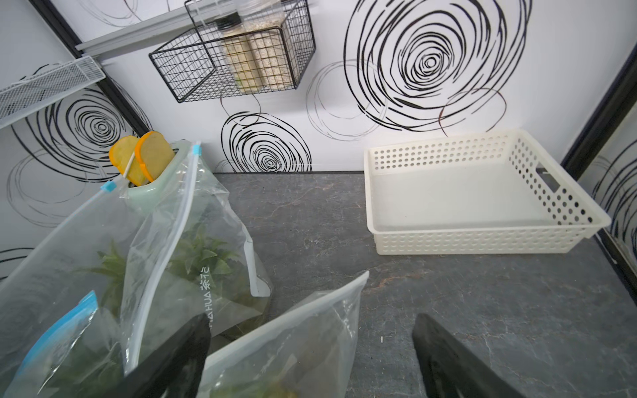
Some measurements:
Sideways, where's the bag at (195, 270) compared to the fingertips in m? Answer: left 0.147 m
How much farther forward along the approach axis is the bag at (195, 270) than the fingertips in m? Answer: about 0.147 m
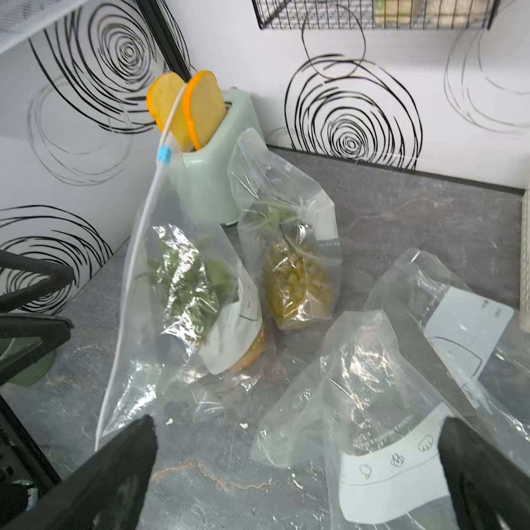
Sideways, where's the bag at (287, 223) compared to the fingertips in m? Answer: left 0.019 m
How much farther forward along the approach axis is the bag at (287, 223) than the fingertips in m? Answer: about 0.343 m
